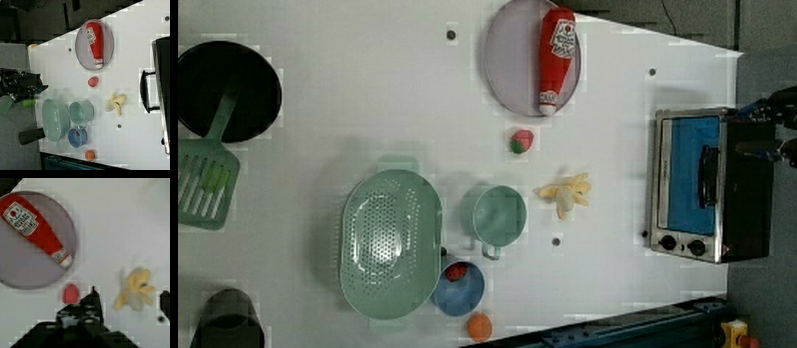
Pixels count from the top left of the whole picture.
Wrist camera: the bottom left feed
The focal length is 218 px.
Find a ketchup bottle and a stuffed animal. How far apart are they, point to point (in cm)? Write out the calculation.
Ketchup bottle: pixel (35, 227), depth ≈ 52.3 cm
Stuffed animal: pixel (136, 290), depth ≈ 57.0 cm
Gap across the image ≈ 29.7 cm
Depth gap = 57.0 − 52.3 = 4.7 cm
Total distance = √(gap across the image² + depth gap²) = √(29.7² + 4.7²) = 30.1 cm
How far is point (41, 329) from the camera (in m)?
0.102
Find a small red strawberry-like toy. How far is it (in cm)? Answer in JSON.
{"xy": [71, 293], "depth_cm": 55.8}
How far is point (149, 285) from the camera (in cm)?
57.1
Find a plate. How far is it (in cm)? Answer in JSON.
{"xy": [6, 263], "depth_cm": 56.3}
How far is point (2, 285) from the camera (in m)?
0.568
